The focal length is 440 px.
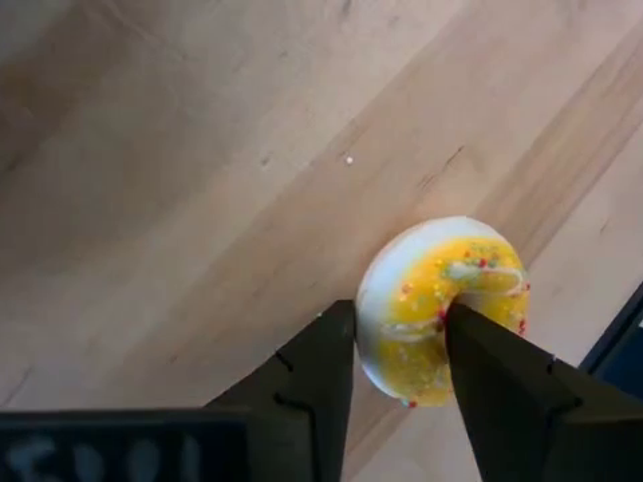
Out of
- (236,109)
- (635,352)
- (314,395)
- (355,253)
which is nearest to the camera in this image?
(314,395)

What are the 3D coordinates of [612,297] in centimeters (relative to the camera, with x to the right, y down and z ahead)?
(10.9, 2.1, 15.1)

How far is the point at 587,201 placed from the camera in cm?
12.9

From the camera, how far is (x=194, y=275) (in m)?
0.09

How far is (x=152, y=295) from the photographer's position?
8.7 centimetres

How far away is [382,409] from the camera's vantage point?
0.12 meters

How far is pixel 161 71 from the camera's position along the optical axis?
76 millimetres

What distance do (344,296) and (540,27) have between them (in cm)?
8.2

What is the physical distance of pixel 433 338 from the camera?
0.10m

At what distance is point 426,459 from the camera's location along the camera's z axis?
13.8 cm

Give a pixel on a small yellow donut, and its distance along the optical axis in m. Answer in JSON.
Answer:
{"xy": [448, 308], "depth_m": 0.098}

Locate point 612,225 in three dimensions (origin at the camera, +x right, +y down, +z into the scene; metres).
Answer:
(0.099, -0.005, 0.138)

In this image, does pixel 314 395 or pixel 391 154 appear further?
pixel 391 154

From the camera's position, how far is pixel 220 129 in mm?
82

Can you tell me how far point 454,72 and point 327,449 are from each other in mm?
83

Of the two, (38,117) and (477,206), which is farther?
(477,206)
